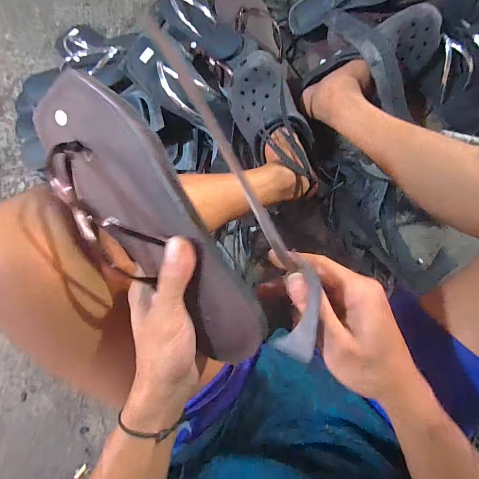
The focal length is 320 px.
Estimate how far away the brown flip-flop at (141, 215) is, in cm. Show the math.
Endpoints: (59, 74), (238, 363)
Actual size ≈ 26.4 cm
Size in the image = √((238 - 59)² + (363 - 74)²) = 340 px
Distance = focal length · actual size / size in the image = 320 · 26.4 / 340 = 24.8 cm
